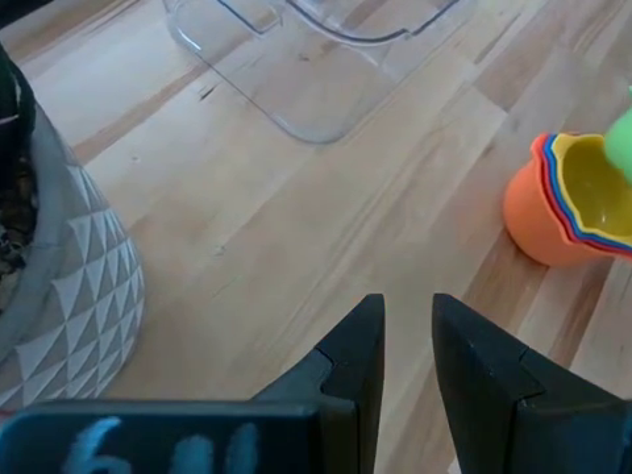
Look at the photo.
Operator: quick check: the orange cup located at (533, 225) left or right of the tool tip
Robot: Right, I think.
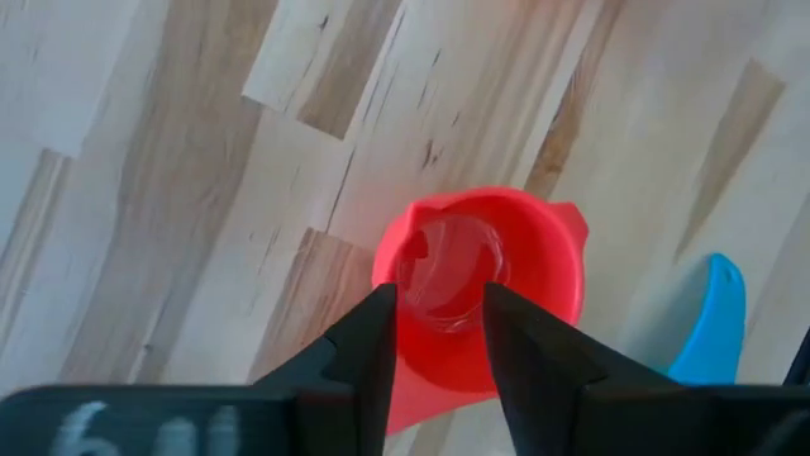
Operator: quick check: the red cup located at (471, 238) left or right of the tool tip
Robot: Right, I think.
